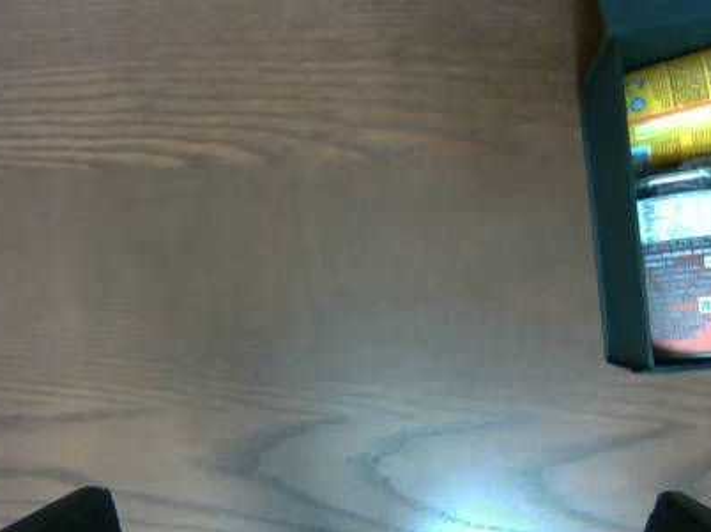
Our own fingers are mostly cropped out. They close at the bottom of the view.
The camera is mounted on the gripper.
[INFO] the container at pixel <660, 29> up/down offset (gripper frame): up 3.0 inches
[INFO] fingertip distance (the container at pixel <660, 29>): 12.3 inches
